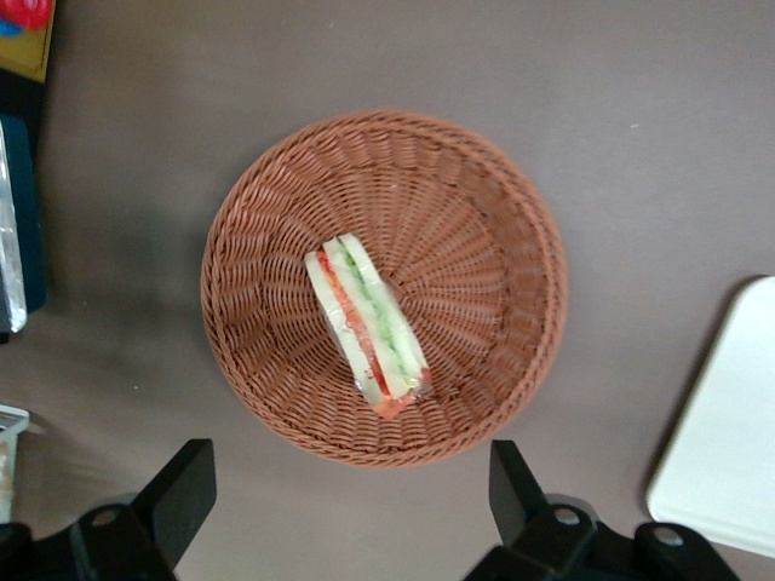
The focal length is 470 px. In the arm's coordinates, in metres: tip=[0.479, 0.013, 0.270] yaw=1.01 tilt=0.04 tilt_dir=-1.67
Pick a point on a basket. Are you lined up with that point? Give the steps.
Basket: pixel (453, 224)
Spot straight below the gripper: (381, 323)
Offset right in the image: about 0.058 m
Offset up in the image: about 0.068 m
Image right, in the arm's axes = (cos(yaw), sin(yaw)) = (cos(1.01), sin(1.01)) = (0.532, 0.847)
Image up, in the arm's axes = (-sin(yaw), cos(yaw)) = (-0.847, 0.532)
Move = offset right * image right + offset up * image up = 0.058 * (0.532, 0.847) + 0.068 * (-0.847, 0.532) = (-0.027, 0.085) m
Goal = tip + move = (0.479, 0.013) + (-0.027, 0.085) = (0.452, 0.098) m
Distance to move = sqrt((-0.027)^2 + 0.085^2) = 0.089 m
Lined up (within 0.02 m)? 0.089 >= 0.02, so no
